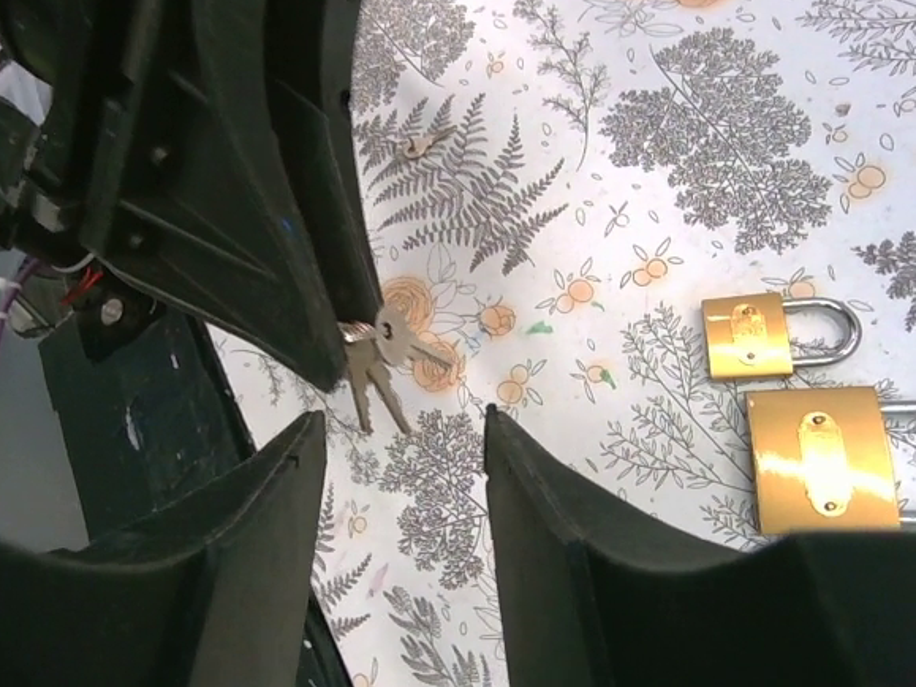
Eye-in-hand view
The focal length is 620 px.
<question>A curtain drawn sideways across the camera's view hides the silver key at (397, 341) sooner than the padlock at (745, 325). Was it drawn from the left or right?</question>
<answer>Left.</answer>
<question>If someone meant to list the silver key at (397, 341) and the padlock at (745, 325) from left to right but mistakenly went right to left, which would they name first, the silver key at (397, 341) or the padlock at (745, 325)?</question>
<answer>The padlock.</answer>
